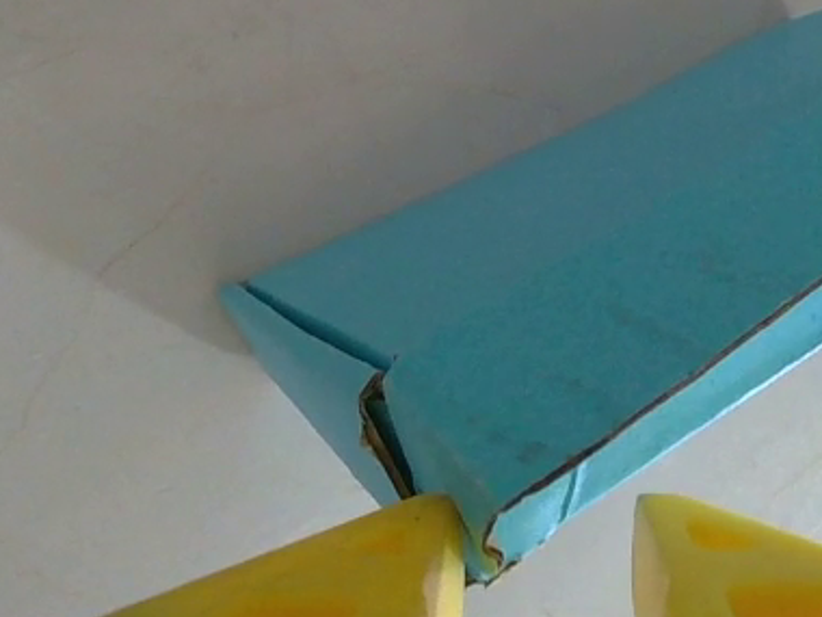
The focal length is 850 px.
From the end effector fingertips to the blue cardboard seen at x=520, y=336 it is 2.4cm.
